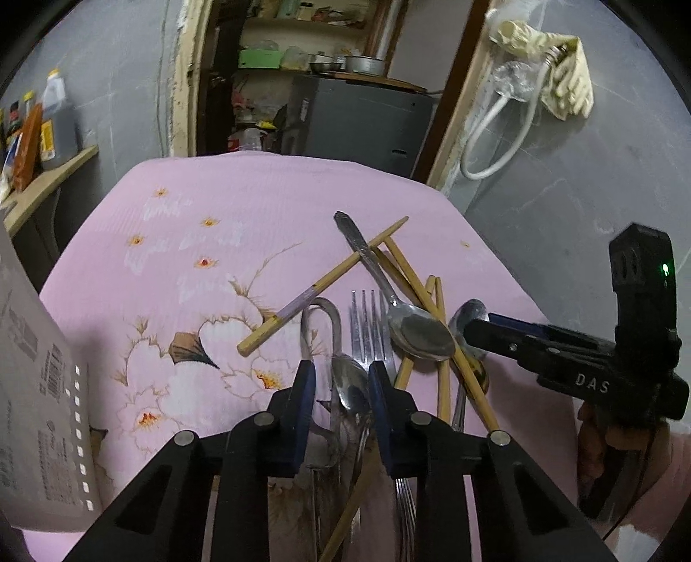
closer to camera (the pink tablecloth at (x=182, y=203) vs the small spoon at (x=351, y=383)) ... small spoon
camera range to the point at (x=321, y=459) (cm) ... 11.2
camera-to-point at (x=223, y=129) distance (cm) ... 101.5
